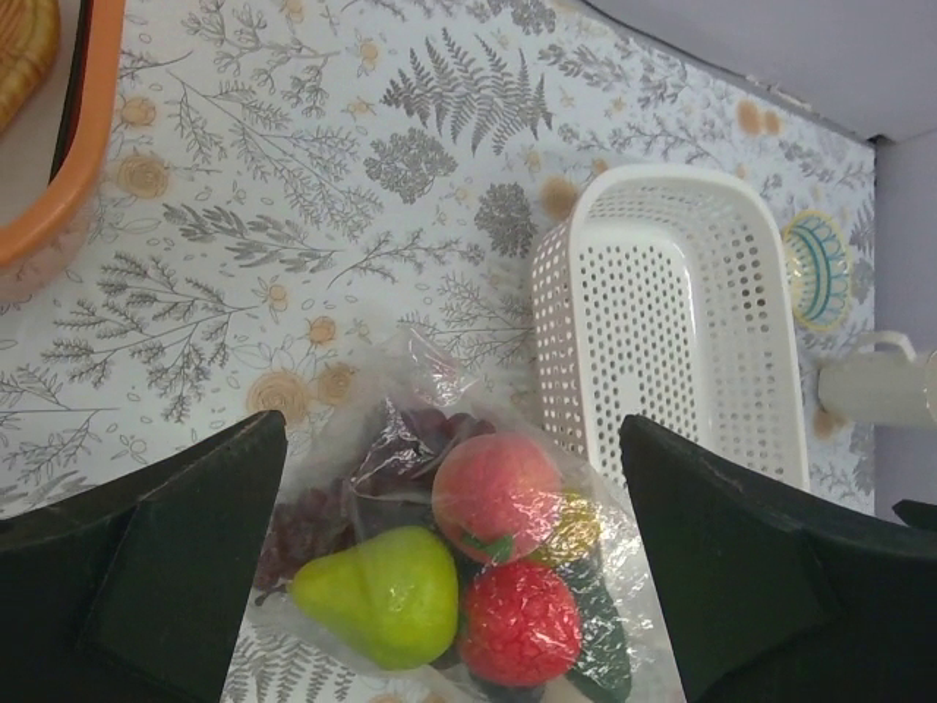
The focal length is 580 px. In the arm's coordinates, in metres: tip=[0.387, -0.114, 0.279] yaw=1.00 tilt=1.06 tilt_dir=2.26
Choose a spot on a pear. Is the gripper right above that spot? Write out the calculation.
Pear: at (385, 593)
Going straight down, the gripper lands at: (263, 419)
Error right in the picture ≈ 0.044 m
Error up in the picture ≈ -0.087 m
Picture right, in the arm's axes = (cos(yaw), sin(yaw)) = (cos(1.00), sin(1.00)) = (0.540, 0.841)
Picture up, in the arm's axes = (-sin(yaw), cos(yaw)) = (-0.841, 0.540)
Move = error right * picture right + error up * picture up = 0.044 * (0.540, 0.841) + (-0.087) * (-0.841, 0.540) = (0.097, -0.010) m
Target = tip + move = (0.387, -0.114) + (0.097, -0.010) = (0.484, -0.124) m
Distance to move = sqrt(0.097^2 + (-0.010)^2) = 0.098 m
Lined up (within 0.02 m)? 0.098 >= 0.02, so no
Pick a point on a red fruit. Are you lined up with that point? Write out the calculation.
Red fruit: at (519, 633)
Going straight down, the gripper lands at: (263, 419)
Error right in the picture ≈ 0.110 m
Error up in the picture ≈ -0.111 m
Picture right, in the arm's axes = (cos(yaw), sin(yaw)) = (cos(1.00), sin(1.00)) = (0.540, 0.841)
Picture up, in the arm's axes = (-sin(yaw), cos(yaw)) = (-0.841, 0.540)
Move = error right * picture right + error up * picture up = 0.110 * (0.540, 0.841) + (-0.111) * (-0.841, 0.540) = (0.153, 0.033) m
Target = tip + move = (0.387, -0.114) + (0.153, 0.033) = (0.540, -0.081) m
Distance to move = sqrt(0.153^2 + 0.033^2) = 0.157 m
Lined up (within 0.02 m)? 0.157 >= 0.02, so no
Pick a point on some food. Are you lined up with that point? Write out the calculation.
Food: at (24, 37)
Going straight down, the gripper lands at: (263, 419)
Error right in the picture ≈ -0.131 m
Error up in the picture ≈ 0.183 m
Picture right, in the arm's axes = (cos(yaw), sin(yaw)) = (cos(1.00), sin(1.00)) = (0.540, 0.841)
Picture up, in the arm's axes = (-sin(yaw), cos(yaw)) = (-0.841, 0.540)
Move = error right * picture right + error up * picture up = -0.131 * (0.540, 0.841) + 0.183 * (-0.841, 0.540) = (-0.225, -0.011) m
Target = tip + move = (0.387, -0.114) + (-0.225, -0.011) = (0.162, -0.125) m
Distance to move = sqrt((-0.225)^2 + (-0.011)^2) = 0.225 m
Lined up (within 0.02 m)? 0.225 >= 0.02, so no
